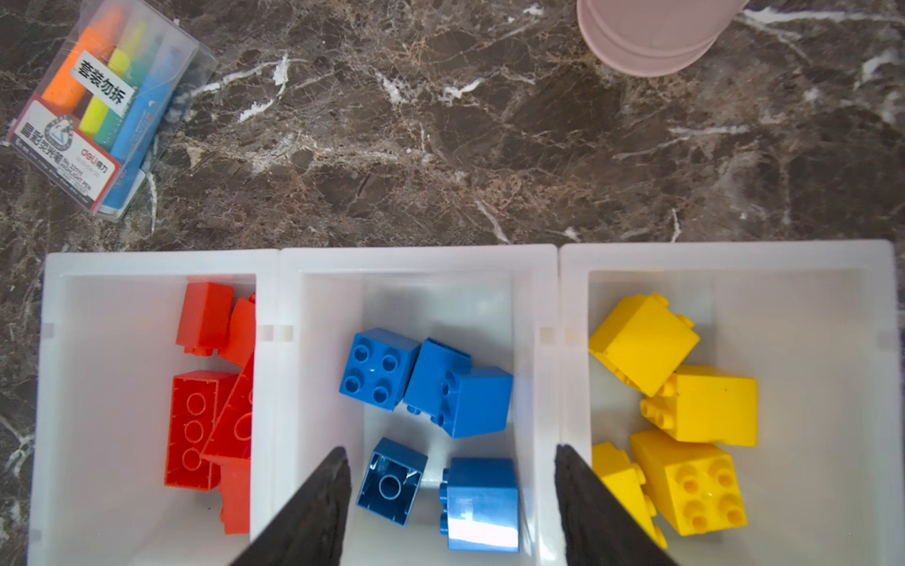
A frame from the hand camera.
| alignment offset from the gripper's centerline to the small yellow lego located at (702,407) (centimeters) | 13 to the right, 4 down |
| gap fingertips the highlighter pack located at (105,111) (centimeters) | 32 |
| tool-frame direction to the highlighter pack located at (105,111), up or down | up |
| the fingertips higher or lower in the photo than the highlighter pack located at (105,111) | lower |
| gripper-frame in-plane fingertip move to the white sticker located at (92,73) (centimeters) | 25 to the left, 11 up |
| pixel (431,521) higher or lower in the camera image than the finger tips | lower |
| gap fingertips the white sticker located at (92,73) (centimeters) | 34 |
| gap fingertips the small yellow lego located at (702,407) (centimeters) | 15 |
